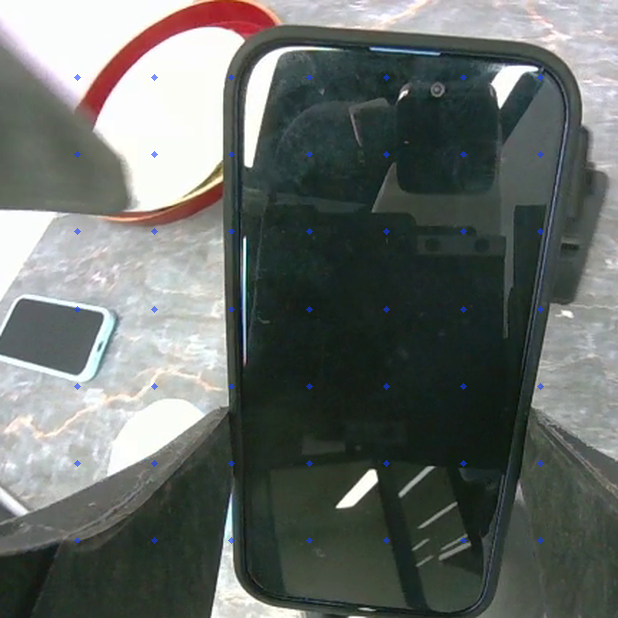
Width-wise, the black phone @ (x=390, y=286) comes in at 74mm.
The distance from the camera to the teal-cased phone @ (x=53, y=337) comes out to 581mm.
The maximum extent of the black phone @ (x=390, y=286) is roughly 149mm.
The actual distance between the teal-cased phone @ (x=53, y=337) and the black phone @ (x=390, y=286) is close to 572mm.
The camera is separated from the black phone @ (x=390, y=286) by 127mm.
